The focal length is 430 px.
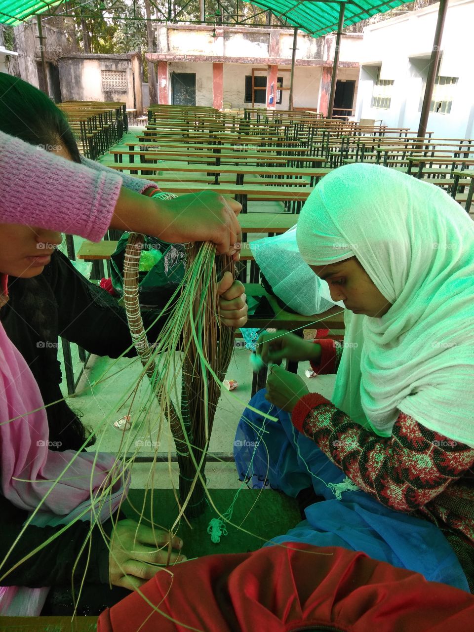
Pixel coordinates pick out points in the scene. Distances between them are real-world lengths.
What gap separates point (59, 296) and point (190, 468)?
0.60 meters

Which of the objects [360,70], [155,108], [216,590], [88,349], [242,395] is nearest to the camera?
[216,590]

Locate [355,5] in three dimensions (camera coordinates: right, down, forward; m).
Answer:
(2.65, -6.96, 9.66)

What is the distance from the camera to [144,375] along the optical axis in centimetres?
92

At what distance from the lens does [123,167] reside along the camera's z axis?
4.24m

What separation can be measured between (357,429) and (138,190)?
73cm

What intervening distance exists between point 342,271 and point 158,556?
2.38 feet

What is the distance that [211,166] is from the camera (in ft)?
16.6

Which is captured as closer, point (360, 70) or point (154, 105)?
point (154, 105)

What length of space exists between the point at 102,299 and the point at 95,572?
73 centimetres

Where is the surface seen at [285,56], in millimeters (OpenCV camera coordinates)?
(2032, -10839, 18016)

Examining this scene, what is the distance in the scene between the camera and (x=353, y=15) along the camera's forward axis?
35.8 ft

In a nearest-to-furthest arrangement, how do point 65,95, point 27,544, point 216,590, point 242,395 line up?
point 216,590
point 27,544
point 242,395
point 65,95

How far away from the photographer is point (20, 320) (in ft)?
3.35

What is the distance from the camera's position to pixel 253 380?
7.05 feet

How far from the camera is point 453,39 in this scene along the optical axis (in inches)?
384

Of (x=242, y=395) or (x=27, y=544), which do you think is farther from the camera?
(x=242, y=395)

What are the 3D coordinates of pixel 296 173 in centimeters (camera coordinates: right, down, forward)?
(65, -154, 466)

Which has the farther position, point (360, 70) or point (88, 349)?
point (360, 70)

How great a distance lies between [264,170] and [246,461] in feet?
12.5

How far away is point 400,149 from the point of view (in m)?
6.24

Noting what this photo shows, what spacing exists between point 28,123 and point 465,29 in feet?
38.2

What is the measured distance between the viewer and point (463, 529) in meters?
0.93
